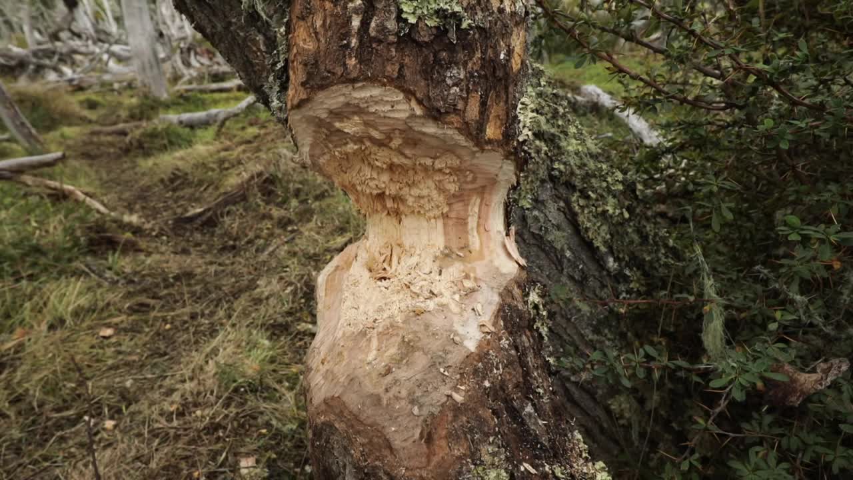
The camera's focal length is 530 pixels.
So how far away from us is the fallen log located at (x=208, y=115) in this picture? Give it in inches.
Around 178.9 in.
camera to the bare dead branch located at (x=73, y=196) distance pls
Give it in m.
About 3.026 m from the camera.
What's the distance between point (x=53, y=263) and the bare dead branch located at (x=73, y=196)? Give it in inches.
roughly 31.1 in
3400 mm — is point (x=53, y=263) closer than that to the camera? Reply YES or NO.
YES.
